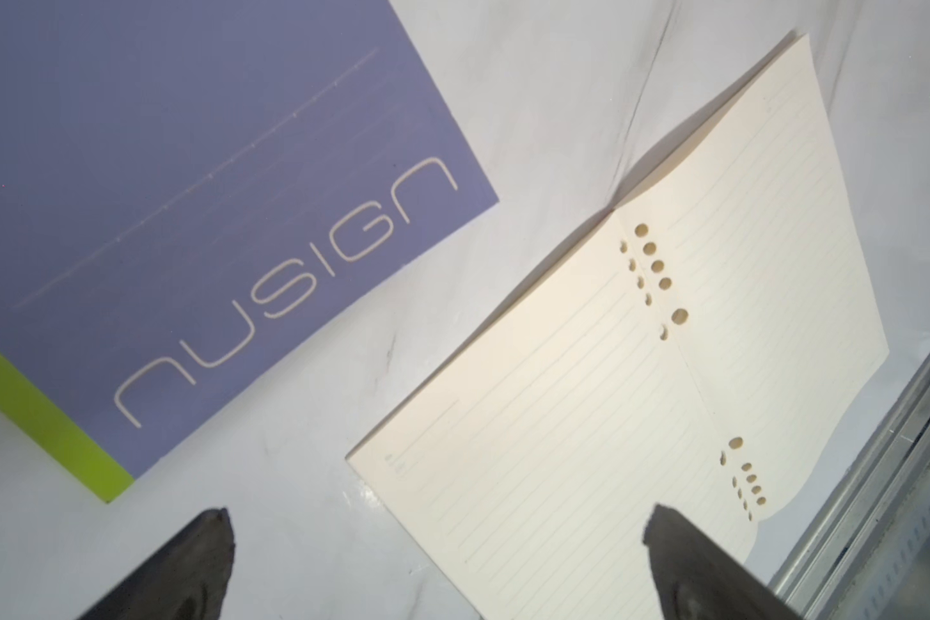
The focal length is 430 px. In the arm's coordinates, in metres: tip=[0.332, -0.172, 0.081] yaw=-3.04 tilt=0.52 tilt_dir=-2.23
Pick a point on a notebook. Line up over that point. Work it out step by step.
Notebook: pixel (667, 377)
Where the gripper would land: (374, 420)
Gap right in the picture ≈ 0.146 m
Gap up in the picture ≈ -0.001 m
Picture right, in the arm's axes = (cos(yaw), sin(yaw)) = (cos(-3.04), sin(-3.04)) = (-0.995, -0.101)
Picture up, in the arm's axes = (-sin(yaw), cos(yaw)) = (0.101, -0.995)
Move = gap right * picture right + gap up * picture up = 0.146 * (-0.995, -0.101) + (-0.001) * (0.101, -0.995) = (-0.145, -0.014) m
New position = tip + move = (0.332, -0.172) + (-0.145, -0.014) = (0.187, -0.186) m
Distance to move = sqrt((-0.145)^2 + (-0.014)^2) = 0.146 m
Lined up to begin with (within 0.02 m)? 0.146 >= 0.02, so no
